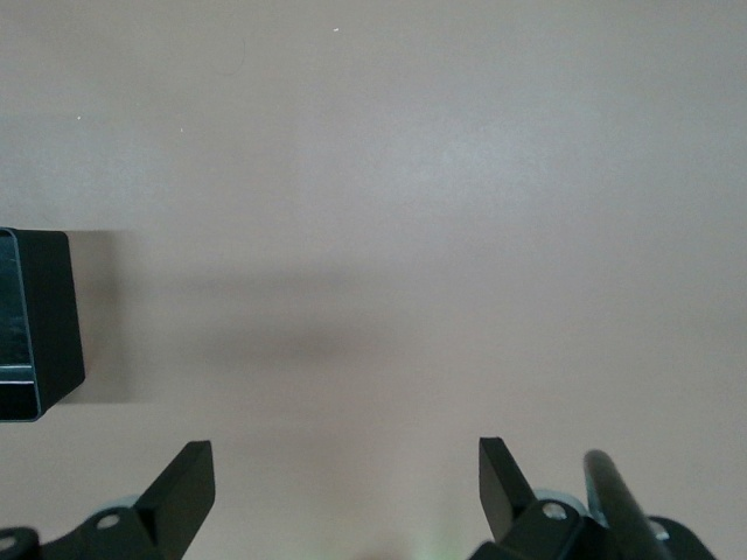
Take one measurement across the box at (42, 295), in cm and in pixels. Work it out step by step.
True size: about 22.5 cm
Opposite edges: (42, 231), (42, 414)
Size in pixels = 414 - 231 = 183 px
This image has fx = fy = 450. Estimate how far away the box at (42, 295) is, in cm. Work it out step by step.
Distance from the camera = focal length * true size / size in pixels = 450 * 22.5 / 183 = 55.3 cm
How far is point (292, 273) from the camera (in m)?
0.623
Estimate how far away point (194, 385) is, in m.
0.652
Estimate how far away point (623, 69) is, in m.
0.572
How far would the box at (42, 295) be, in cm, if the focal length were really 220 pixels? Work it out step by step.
Distance from the camera = focal length * true size / size in pixels = 220 * 22.5 / 183 = 27.0 cm
